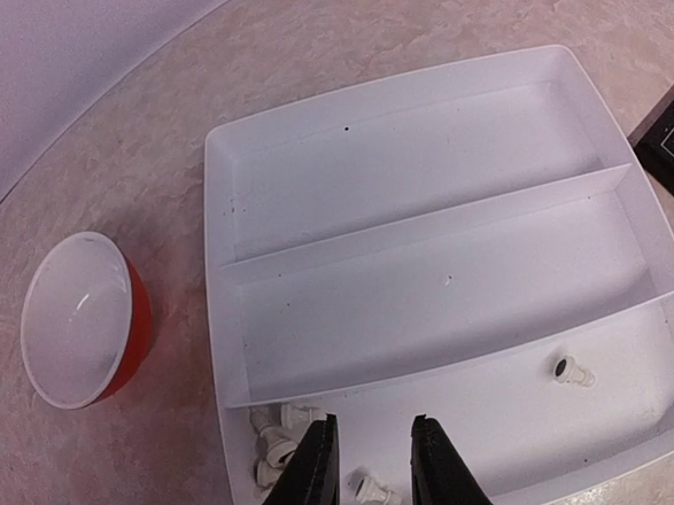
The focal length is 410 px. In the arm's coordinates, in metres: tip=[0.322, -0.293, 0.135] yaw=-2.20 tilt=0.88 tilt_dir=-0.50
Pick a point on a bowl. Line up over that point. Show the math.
Bowl: pixel (85, 323)
Where the gripper would land: (407, 418)
Offset right in the image ≈ -0.228 m
Offset up in the image ≈ 0.050 m
Image right, in the arm's axes = (cos(yaw), sin(yaw)) = (cos(-2.20), sin(-2.20)) = (-0.589, -0.808)
Image up, in the arm's axes = (-sin(yaw), cos(yaw)) = (0.808, -0.589)
Move = offset right * image right + offset up * image up = -0.228 * (-0.589, -0.808) + 0.050 * (0.808, -0.589) = (0.175, 0.155) m
Target = tip + move = (0.322, -0.293) + (0.175, 0.155) = (0.497, -0.138) m
Distance to move = sqrt(0.175^2 + 0.155^2) = 0.234 m
Already lined up (within 0.02 m)? 0.234 >= 0.02, so no
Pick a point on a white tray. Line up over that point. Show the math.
White tray: pixel (434, 231)
Where the gripper would land: (407, 418)
Offset right in the image ≈ 0.021 m
Offset up in the image ≈ 0.106 m
Image right, in the arm's axes = (cos(yaw), sin(yaw)) = (cos(-2.20), sin(-2.20)) = (-0.589, -0.808)
Image up, in the arm's axes = (-sin(yaw), cos(yaw)) = (0.808, -0.589)
Move = offset right * image right + offset up * image up = 0.021 * (-0.589, -0.808) + 0.106 * (0.808, -0.589) = (0.073, -0.079) m
Target = tip + move = (0.322, -0.293) + (0.073, -0.079) = (0.395, -0.372) m
Distance to move = sqrt(0.073^2 + (-0.079)^2) = 0.108 m
Already lined up (within 0.02 m)? 0.108 >= 0.02, so no
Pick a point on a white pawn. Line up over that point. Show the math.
White pawn: pixel (294, 414)
Where the gripper would land: (407, 418)
Offset right in the image ≈ -0.063 m
Offset up in the image ≈ 0.001 m
Image right, in the arm's axes = (cos(yaw), sin(yaw)) = (cos(-2.20), sin(-2.20)) = (-0.589, -0.808)
Image up, in the arm's axes = (-sin(yaw), cos(yaw)) = (0.808, -0.589)
Move = offset right * image right + offset up * image up = -0.063 * (-0.589, -0.808) + 0.001 * (0.808, -0.589) = (0.038, 0.050) m
Target = tip + move = (0.322, -0.293) + (0.038, 0.050) = (0.360, -0.243) m
Distance to move = sqrt(0.038^2 + 0.050^2) = 0.063 m
Already lined up (within 0.02 m)? 0.063 >= 0.02, so no
